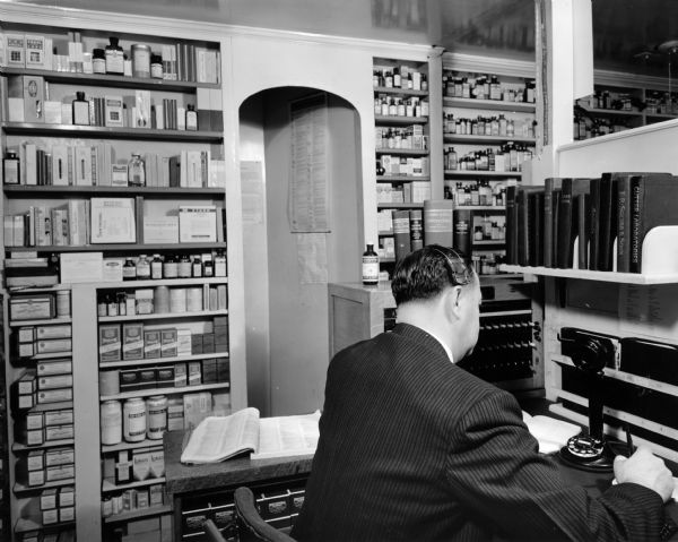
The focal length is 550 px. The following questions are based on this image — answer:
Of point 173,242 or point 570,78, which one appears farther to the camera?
point 173,242

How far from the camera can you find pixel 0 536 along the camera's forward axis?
3.14 m

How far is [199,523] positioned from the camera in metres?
1.60

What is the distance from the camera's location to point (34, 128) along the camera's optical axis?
11.4 ft

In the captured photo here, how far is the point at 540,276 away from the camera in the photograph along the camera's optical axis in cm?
238

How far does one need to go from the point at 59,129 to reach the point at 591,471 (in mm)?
3491

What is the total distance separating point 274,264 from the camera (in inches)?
191

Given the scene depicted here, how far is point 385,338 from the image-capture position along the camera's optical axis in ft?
4.04

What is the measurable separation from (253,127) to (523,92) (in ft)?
8.28

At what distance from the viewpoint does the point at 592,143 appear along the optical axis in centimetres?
217

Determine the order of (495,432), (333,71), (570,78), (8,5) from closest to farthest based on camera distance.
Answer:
(495,432) → (570,78) → (8,5) → (333,71)

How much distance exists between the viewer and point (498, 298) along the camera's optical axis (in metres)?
2.27

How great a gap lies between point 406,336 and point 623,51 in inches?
191

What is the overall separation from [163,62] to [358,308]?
260 centimetres

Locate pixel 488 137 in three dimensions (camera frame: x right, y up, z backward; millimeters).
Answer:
(1320, 1175, -4809)

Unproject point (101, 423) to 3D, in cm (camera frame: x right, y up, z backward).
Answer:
(-155, -99, -355)

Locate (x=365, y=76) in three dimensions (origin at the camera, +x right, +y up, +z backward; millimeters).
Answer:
(206, 1504, -4223)

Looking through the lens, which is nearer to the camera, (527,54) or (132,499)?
(132,499)

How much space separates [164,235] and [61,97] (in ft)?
3.82

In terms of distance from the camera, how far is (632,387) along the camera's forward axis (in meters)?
1.77

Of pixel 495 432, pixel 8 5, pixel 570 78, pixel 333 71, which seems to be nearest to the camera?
pixel 495 432

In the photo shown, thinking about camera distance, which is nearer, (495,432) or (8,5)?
(495,432)

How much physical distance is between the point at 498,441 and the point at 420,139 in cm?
378
